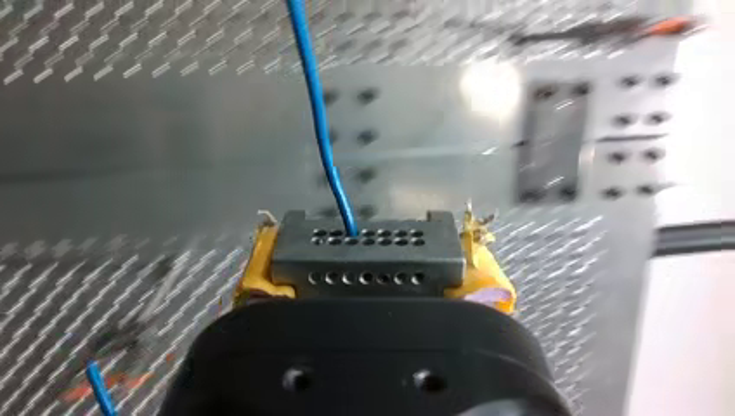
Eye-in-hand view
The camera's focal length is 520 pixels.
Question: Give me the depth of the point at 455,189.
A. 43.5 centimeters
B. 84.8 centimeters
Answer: A.

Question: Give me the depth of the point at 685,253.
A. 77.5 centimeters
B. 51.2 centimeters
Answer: B.

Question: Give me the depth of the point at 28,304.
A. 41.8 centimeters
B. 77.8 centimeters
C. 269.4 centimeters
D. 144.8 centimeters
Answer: A.

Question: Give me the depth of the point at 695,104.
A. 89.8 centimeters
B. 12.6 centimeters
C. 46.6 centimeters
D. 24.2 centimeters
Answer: C.

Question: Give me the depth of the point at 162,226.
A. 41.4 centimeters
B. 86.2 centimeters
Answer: A.

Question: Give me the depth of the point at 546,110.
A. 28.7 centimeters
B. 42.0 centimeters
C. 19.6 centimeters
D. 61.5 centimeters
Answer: B.

